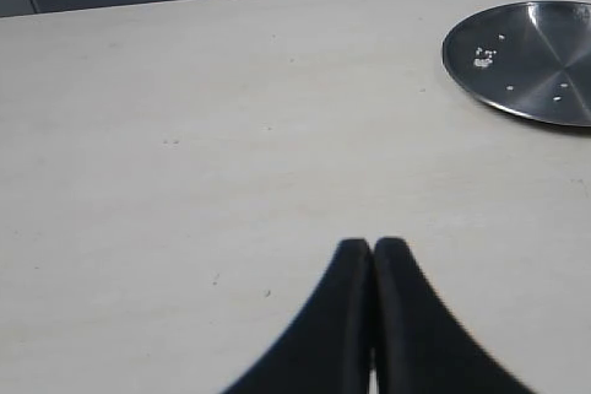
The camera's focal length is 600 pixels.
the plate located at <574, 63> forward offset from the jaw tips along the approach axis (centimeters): 38.2
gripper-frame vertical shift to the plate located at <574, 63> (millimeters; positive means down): 56
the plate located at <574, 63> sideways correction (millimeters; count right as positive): 171
